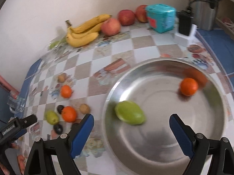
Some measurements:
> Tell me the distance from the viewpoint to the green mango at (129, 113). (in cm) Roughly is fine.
16 centimetres
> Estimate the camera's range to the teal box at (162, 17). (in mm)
241 millimetres
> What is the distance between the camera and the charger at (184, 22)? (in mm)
197 millimetres
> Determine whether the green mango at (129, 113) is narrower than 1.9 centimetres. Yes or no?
no
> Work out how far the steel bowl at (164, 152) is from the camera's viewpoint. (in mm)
146 millimetres
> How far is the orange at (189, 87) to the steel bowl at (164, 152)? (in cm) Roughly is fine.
13 centimetres
